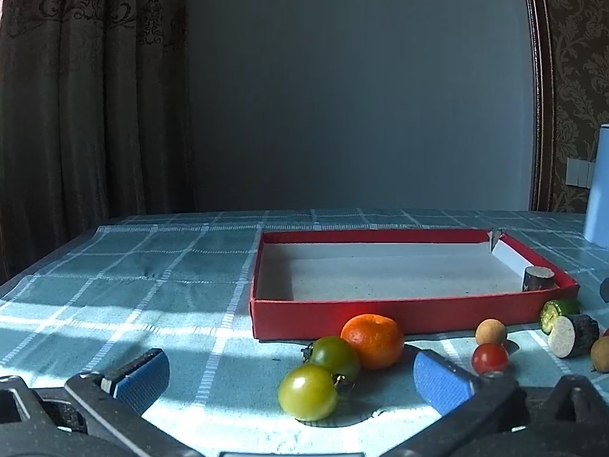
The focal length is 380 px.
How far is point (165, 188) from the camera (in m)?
1.226
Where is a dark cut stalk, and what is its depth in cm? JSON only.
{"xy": [572, 335], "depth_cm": 22.1}
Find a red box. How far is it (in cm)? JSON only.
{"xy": [403, 312], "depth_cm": 27.3}
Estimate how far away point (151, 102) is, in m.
1.108
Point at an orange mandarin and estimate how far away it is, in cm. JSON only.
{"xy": [374, 340], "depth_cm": 23.7}
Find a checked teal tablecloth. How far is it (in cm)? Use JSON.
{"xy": [152, 274], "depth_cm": 40.9}
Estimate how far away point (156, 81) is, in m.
1.097
